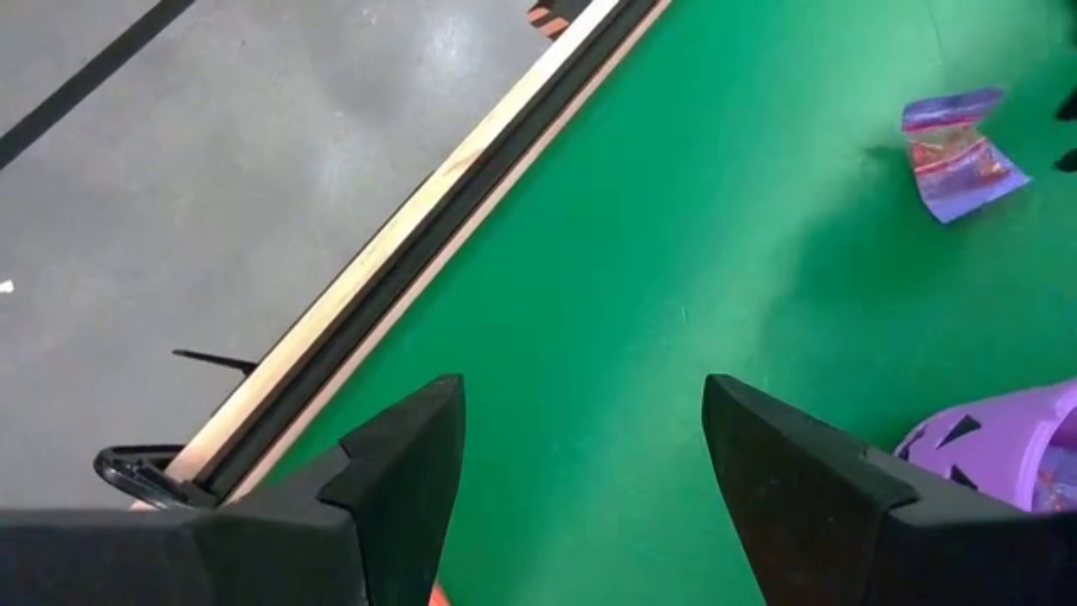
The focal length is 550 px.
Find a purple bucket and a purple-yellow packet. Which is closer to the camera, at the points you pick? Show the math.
Purple bucket: pixel (981, 443), depth: about 26.9 cm
Purple-yellow packet: pixel (966, 175), depth: about 41.0 cm
Comparison: 26.9 < 41.0
Answer: purple bucket
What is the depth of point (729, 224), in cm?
40.7
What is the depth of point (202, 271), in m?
1.301
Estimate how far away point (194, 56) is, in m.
1.442
